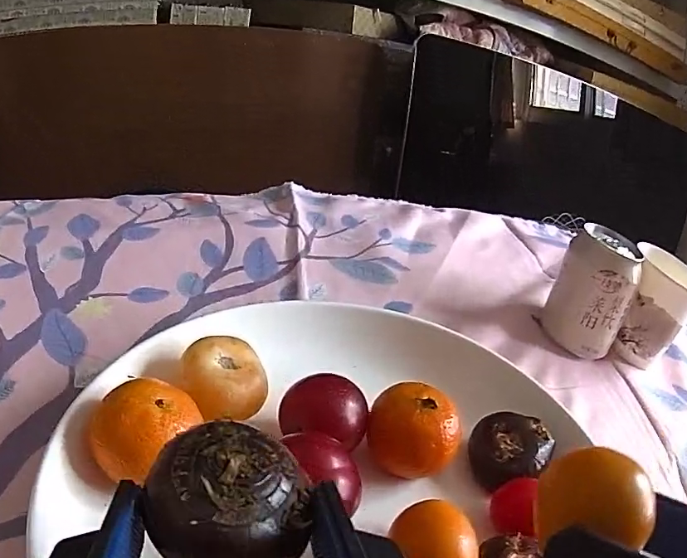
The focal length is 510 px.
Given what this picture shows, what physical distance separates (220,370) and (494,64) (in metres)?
0.984

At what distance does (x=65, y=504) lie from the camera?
0.149 m

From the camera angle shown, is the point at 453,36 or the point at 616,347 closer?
the point at 616,347

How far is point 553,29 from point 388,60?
468 mm

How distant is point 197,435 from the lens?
111 mm

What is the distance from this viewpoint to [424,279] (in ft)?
1.344

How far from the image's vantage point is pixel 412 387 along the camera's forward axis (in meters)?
0.226

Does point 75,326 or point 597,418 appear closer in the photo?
point 75,326

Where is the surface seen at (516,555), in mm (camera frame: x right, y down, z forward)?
(74, 103, 173)

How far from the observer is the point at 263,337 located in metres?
0.264

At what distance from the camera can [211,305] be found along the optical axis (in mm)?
323

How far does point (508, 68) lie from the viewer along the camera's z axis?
0.987 metres

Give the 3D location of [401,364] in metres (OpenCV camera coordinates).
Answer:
(0.033, 0.046, 0.280)

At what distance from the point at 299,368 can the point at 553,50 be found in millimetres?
1326

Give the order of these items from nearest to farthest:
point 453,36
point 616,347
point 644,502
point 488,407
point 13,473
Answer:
point 644,502 < point 13,473 < point 488,407 < point 616,347 < point 453,36

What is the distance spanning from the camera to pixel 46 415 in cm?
20.9

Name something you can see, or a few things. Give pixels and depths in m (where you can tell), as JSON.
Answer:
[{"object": "dark water chestnut", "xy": [229, 500]}, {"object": "white plate", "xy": [407, 338], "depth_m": 0.286}]

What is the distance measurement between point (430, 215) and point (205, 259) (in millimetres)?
252
